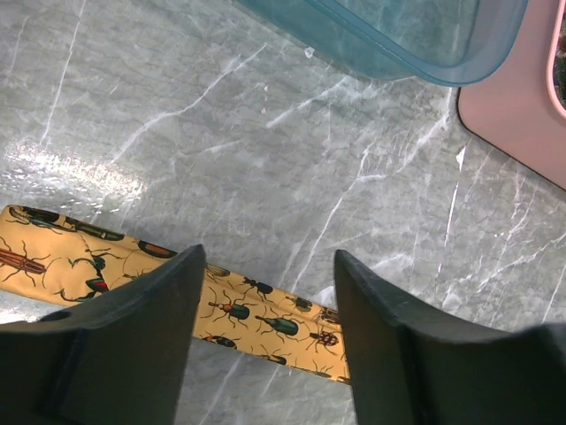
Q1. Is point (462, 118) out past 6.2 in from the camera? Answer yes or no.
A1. yes

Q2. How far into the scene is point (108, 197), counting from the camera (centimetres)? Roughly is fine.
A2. 20 cm

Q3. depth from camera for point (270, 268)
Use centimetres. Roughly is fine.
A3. 24 cm

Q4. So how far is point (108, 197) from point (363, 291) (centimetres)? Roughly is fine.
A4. 16 cm

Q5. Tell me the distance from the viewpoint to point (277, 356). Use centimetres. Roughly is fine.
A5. 23 cm

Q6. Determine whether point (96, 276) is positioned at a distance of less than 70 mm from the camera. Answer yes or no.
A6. no

